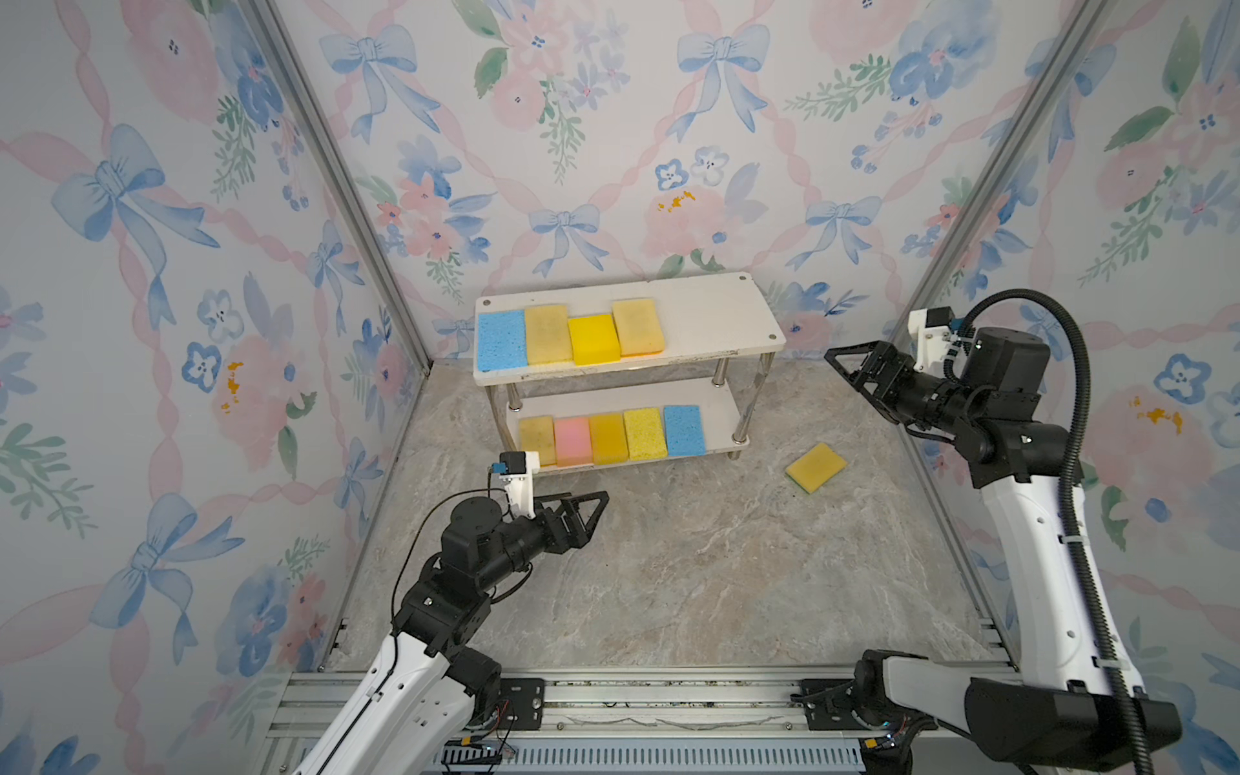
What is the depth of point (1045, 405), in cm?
79.3
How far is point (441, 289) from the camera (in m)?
1.10
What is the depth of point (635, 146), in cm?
87.8
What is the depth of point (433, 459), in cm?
104.9
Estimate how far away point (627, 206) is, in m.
0.95
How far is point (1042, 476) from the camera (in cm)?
44.8
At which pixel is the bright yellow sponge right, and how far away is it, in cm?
(595, 338), 74.8 cm
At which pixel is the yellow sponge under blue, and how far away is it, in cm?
(549, 326), 77.2 cm
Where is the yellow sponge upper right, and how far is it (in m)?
(639, 331), 0.769 m
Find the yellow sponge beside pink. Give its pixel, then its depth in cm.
(646, 440), 98.6 cm
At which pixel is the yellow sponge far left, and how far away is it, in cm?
(609, 443), 97.0 cm
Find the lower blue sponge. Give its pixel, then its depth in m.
(502, 335), 0.766 m
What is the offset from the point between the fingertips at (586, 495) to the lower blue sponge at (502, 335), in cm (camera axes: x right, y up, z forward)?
-13.8, 24.7, 4.4
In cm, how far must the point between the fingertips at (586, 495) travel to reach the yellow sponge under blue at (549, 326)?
27.5
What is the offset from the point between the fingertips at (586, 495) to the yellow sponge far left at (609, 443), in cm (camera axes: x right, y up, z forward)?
2.4, 6.2, 24.9
